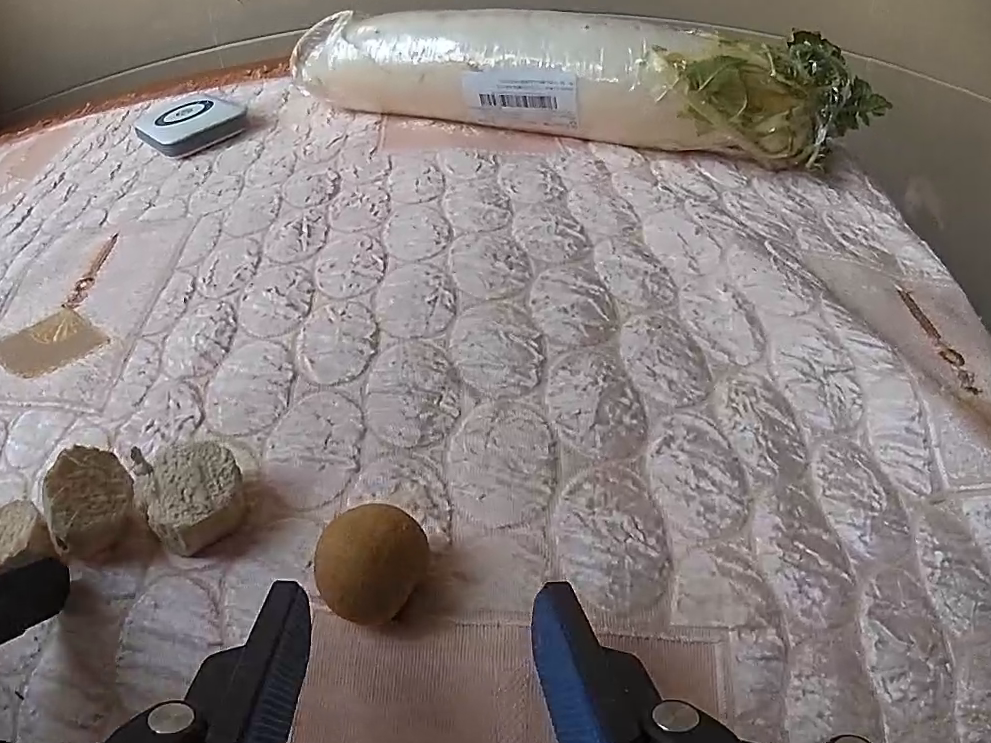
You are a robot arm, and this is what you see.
[request] After a horizontal flip of the image, would the bagged white radish sit on the left side of the brown round fruit at (369, 562)?
(a) yes
(b) no
[reply] (a) yes
[request] In a horizontally flipped copy of this photo, which side would the bagged white radish be on compared with the brown round fruit at (369, 562), left or right?
(a) right
(b) left
[reply] (b) left
[request] In a top-to-bottom list of what's in the photo, would the bagged white radish be placed ahead of the brown round fruit at (369, 562)?
(a) yes
(b) no
[reply] (a) yes
[request] If a depth image from this camera shows near things brighter, would the brown round fruit at (369, 562) appear brighter than the bagged white radish?
(a) no
(b) yes
[reply] (b) yes
